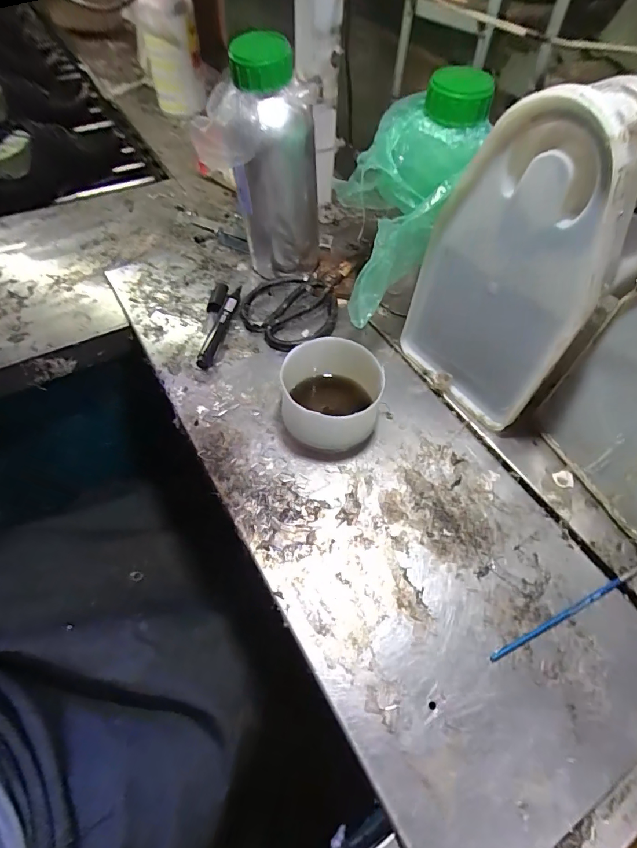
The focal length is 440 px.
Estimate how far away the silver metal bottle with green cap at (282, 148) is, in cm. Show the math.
Edge pixels: (268, 30), (281, 276)
Real span ≈ 25.8 cm
Span in the image = sqrt((281 - 268)^2 + (276 - 30)^2) = 246 px
Distance = focal length * real span / span in the image = 440 * 25.8 / 246 = 46.1 cm
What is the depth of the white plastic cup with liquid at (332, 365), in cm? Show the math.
Edge pixels: (333, 336), (333, 453)
Real span ≈ 10.5 cm
Span in the image = 453 - 336 = 117 px
Distance = focal length * real span / span in the image = 440 * 10.5 / 117 = 39.5 cm
